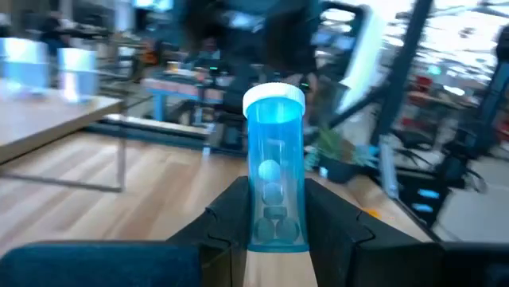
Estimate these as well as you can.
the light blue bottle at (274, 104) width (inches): 0.8
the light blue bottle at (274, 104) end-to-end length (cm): 6.2
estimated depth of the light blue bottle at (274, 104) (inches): 3.9
